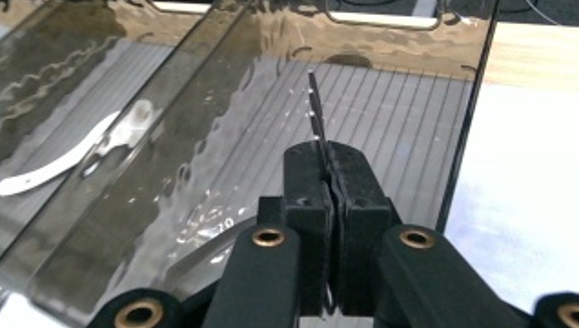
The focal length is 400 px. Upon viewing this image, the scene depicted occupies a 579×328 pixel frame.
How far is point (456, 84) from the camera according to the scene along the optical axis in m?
0.28

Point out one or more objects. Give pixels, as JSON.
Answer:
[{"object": "fork", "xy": [314, 108]}]

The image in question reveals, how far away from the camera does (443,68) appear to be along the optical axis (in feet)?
0.94

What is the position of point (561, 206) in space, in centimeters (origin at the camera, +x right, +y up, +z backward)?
(14.5, -2.3, -21.5)

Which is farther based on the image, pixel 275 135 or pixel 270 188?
pixel 275 135

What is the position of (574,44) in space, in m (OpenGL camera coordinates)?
(0.196, 0.082, -0.272)

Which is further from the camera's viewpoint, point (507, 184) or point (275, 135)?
point (275, 135)

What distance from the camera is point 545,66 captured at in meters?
0.27

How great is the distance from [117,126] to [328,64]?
173 millimetres

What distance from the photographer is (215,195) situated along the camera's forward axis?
0.27m

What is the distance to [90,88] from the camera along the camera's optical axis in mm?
371

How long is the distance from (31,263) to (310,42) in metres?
0.24

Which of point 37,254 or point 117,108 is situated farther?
point 117,108

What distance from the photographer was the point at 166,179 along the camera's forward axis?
9.19 inches

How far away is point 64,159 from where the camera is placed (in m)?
0.31

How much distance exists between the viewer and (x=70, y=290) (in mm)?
189

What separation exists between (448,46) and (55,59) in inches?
12.96

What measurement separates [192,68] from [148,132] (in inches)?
2.83
